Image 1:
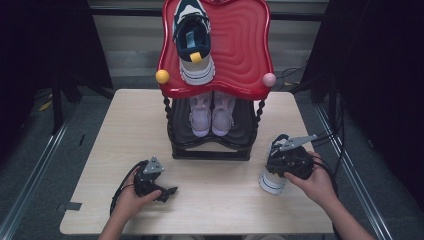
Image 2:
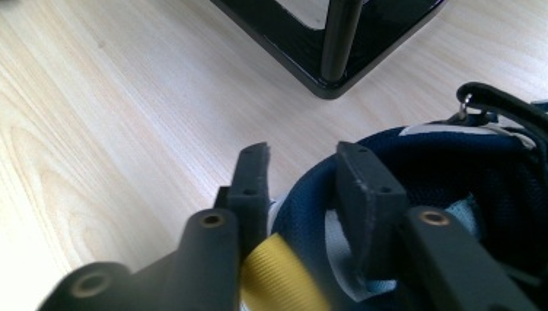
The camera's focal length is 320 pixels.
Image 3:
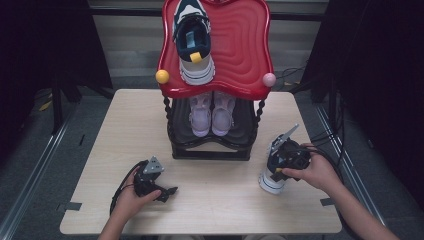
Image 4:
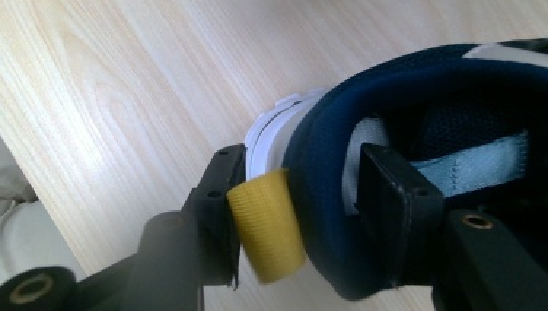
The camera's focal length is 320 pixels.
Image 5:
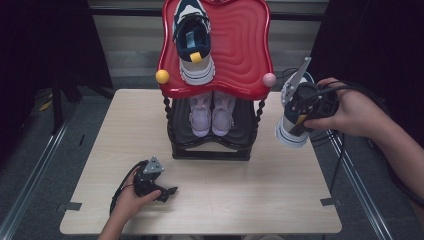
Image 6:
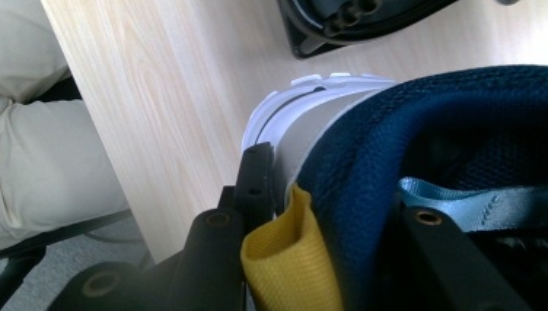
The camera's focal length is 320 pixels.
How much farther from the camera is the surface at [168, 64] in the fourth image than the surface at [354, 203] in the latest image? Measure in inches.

4.4 inches.

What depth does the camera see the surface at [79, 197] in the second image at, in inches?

7.6 inches.

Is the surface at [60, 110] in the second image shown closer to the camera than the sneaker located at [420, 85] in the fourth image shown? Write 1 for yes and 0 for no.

0

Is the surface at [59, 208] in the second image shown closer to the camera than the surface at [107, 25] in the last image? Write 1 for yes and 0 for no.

1

